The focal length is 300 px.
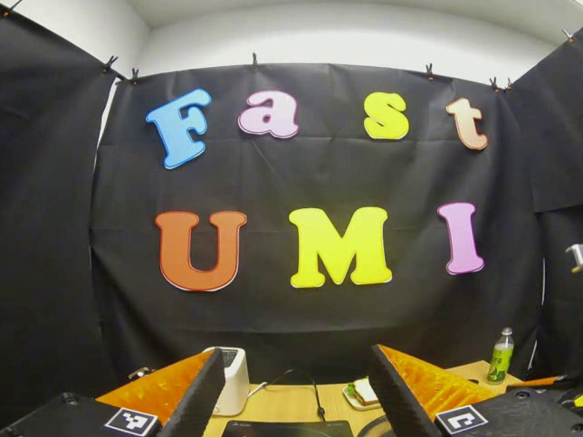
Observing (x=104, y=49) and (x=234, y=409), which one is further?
(x=104, y=49)

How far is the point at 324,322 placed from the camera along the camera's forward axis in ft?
2.950

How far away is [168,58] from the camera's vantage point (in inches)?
66.04

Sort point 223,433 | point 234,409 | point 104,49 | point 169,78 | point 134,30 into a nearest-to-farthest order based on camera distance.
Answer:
point 223,433 → point 234,409 → point 169,78 → point 104,49 → point 134,30

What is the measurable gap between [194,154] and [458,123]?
3.706ft

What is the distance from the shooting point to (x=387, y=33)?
1473 millimetres

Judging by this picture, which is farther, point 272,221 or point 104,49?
point 104,49

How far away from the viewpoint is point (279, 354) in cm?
87.0

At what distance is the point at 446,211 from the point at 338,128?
55.1cm

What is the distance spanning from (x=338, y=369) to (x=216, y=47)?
7.283ft

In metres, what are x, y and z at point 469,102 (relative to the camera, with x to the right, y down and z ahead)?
(0.856, -0.649, 1.107)

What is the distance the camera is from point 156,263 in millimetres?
906

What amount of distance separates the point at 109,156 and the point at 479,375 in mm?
1623

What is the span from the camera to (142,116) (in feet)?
3.412

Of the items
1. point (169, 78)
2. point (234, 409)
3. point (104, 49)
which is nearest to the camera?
point (234, 409)

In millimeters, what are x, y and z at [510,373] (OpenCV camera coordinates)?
(823, 661, 702)

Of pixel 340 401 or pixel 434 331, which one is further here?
pixel 434 331

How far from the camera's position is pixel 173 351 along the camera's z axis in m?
0.838

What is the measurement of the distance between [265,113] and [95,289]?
0.986 metres

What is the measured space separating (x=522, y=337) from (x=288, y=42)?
2186 mm

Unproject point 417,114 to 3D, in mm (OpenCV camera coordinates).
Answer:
(538, -513, 1087)

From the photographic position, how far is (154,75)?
1.098 m

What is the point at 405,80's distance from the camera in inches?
44.71
